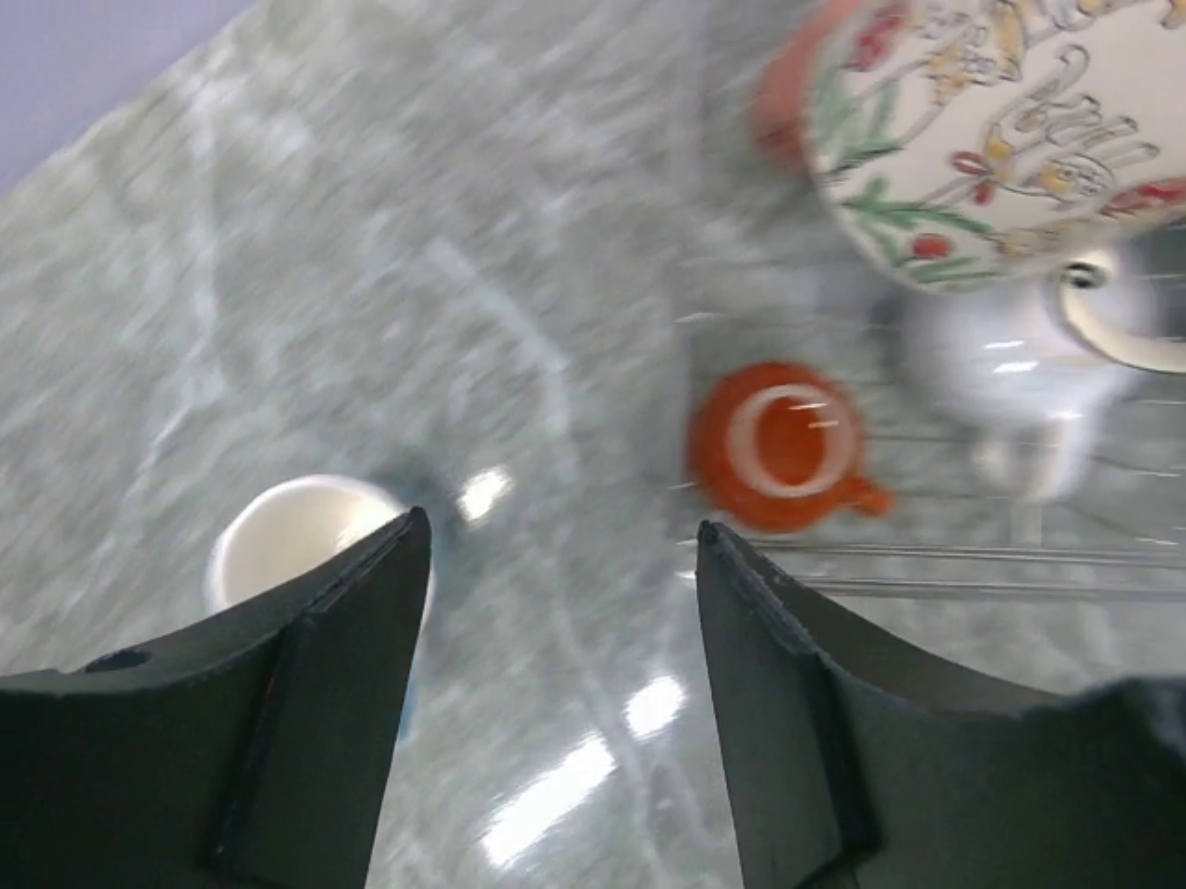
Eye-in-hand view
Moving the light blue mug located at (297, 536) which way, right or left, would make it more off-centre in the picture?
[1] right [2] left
2
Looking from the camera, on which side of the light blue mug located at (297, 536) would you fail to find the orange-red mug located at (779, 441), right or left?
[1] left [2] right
1
